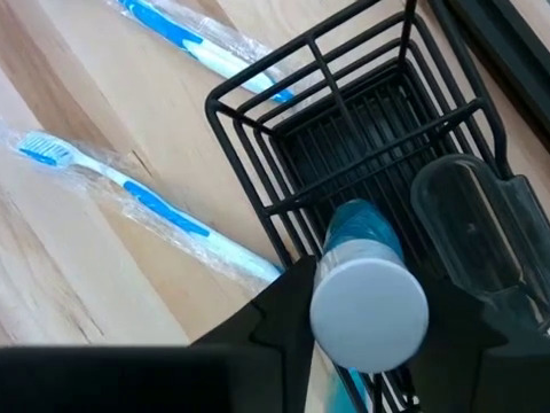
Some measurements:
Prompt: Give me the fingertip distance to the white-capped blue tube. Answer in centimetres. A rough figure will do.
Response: 4 cm

